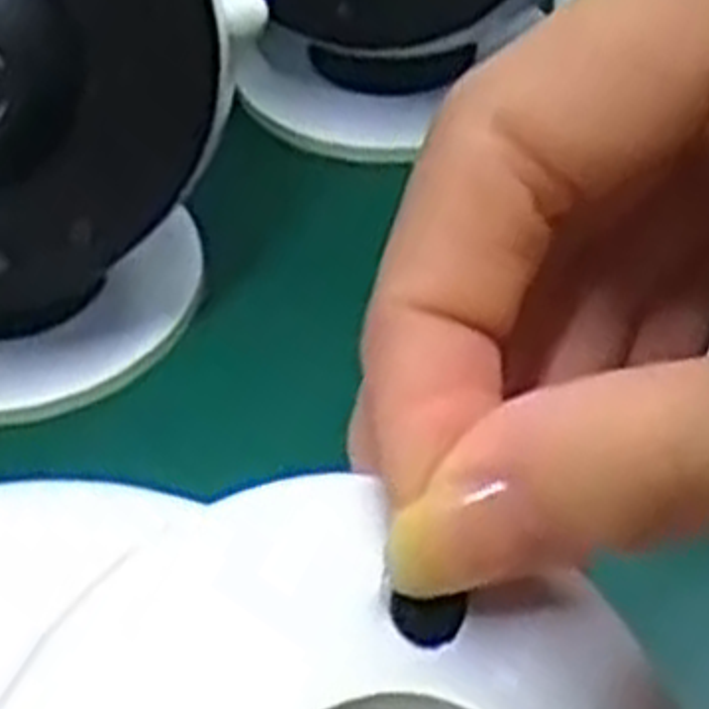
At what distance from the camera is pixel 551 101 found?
13.7cm

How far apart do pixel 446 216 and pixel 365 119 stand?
0.253 metres

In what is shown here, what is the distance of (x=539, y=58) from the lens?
0.451 feet

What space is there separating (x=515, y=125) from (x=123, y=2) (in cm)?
17.2

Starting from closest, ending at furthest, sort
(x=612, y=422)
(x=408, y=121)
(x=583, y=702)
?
(x=612, y=422), (x=583, y=702), (x=408, y=121)

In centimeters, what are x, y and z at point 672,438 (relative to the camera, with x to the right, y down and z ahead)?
(2.6, 0.7, 12.9)

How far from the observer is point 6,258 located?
12.15 inches

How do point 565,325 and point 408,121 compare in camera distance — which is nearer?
point 565,325

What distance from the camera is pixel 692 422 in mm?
128

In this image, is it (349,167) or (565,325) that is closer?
(565,325)

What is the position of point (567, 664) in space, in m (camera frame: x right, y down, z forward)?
(0.021, 0.030, 0.153)

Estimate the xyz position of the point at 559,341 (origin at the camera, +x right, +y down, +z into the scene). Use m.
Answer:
(0.022, -0.001, 0.167)

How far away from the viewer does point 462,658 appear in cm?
14.6

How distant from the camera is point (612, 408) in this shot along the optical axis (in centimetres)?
13.3

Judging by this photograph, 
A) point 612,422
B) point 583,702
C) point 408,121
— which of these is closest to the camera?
point 612,422

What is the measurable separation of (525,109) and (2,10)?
17.1cm

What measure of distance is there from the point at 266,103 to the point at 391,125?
0.113 ft

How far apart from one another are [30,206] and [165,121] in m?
0.031

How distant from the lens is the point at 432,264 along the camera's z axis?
0.140m

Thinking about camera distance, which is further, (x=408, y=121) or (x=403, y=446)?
(x=408, y=121)

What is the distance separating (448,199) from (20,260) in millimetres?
184

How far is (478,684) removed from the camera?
147mm

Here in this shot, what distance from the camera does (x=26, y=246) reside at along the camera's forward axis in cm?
30.5
